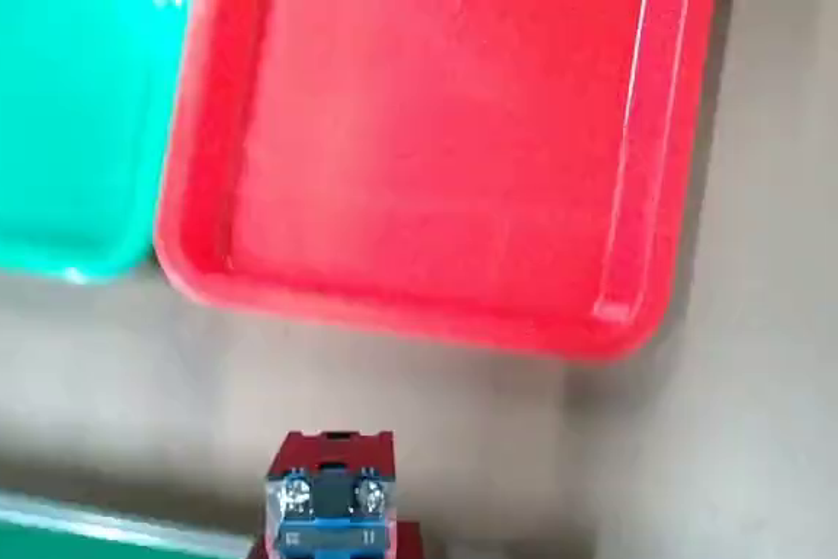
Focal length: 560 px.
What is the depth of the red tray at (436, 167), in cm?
28.3
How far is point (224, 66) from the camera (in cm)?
30.1
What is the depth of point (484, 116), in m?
0.309
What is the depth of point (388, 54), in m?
0.313
